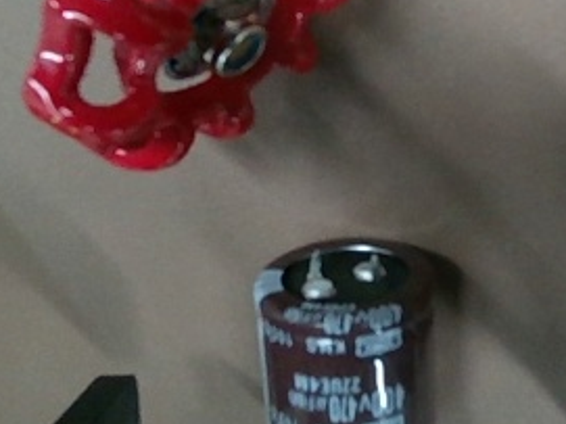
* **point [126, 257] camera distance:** 173 mm
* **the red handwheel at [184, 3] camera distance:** 101 mm
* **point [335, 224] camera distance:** 153 mm
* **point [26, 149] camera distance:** 171 mm
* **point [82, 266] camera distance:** 177 mm
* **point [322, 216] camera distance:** 153 mm
